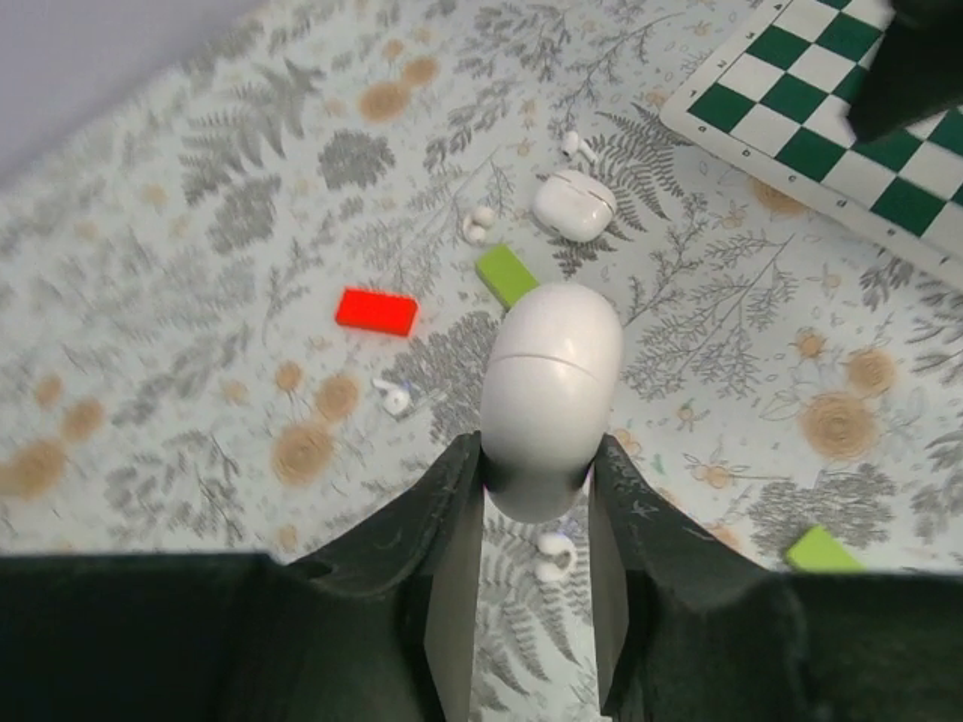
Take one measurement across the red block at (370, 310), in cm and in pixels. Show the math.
Real size ≈ 5.2 cm
Edges: (340, 305), (414, 318)
Size in the image = √((414 - 340)² + (318 - 305)²) = 75 px
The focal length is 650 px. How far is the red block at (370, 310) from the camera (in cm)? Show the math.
Distance from the camera = focal length × real size / size in the image = 650 × 5.2 / 75 = 45.1 cm
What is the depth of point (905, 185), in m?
0.435
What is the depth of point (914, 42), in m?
0.183
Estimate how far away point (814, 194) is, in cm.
44.0
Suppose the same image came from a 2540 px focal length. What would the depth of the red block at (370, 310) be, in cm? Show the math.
Distance from the camera = focal length × real size / size in the image = 2540 × 5.2 / 75 = 176.1 cm
